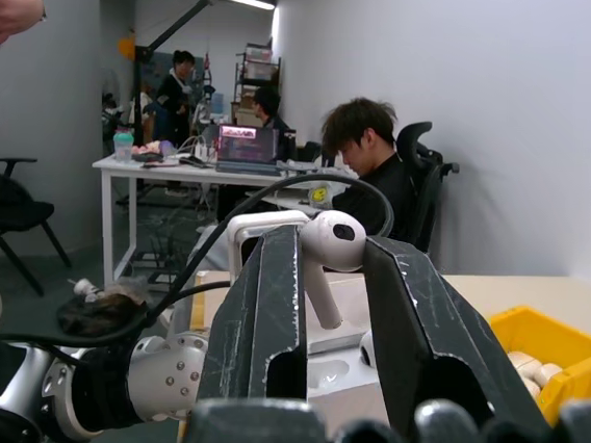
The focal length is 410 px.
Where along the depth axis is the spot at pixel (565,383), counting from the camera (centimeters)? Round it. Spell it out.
Thirty-eight centimetres.
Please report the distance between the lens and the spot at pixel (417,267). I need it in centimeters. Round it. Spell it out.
Eight centimetres.
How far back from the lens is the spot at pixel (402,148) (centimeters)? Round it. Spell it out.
One hundred thirty-five centimetres.
